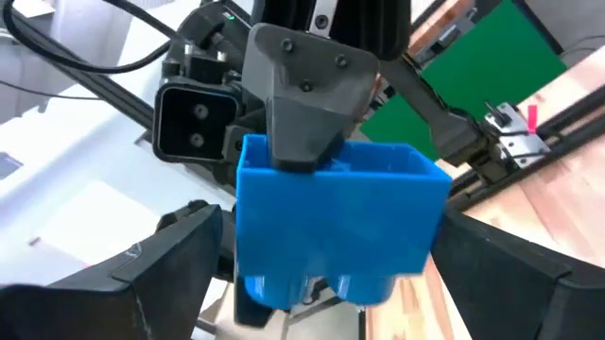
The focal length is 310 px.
Q: Please report the distance between the lens and the studs located at (279, 291). Tell me briefly.
A: Estimated at 10.2 cm.
Q: Which is at a greater distance from the camera, the blue block located at (341, 222) or the surface at (556, 214)? Answer in a sentence.
A: That would be the surface at (556, 214).
Q: Could you figure out which of the surface at (465, 257) and the surface at (517, 172) is farther away? Tell me briefly.
A: The surface at (517, 172), by depth.
